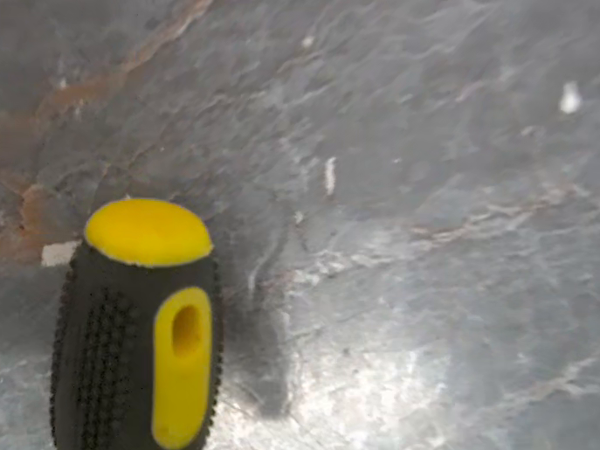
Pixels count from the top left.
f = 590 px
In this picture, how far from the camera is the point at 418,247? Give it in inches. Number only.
4.4

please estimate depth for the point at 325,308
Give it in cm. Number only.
10.9

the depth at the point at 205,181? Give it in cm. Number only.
9.6

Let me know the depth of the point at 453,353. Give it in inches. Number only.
4.7

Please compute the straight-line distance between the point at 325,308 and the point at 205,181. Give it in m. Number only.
0.031

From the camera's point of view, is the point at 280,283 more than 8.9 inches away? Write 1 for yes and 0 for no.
0

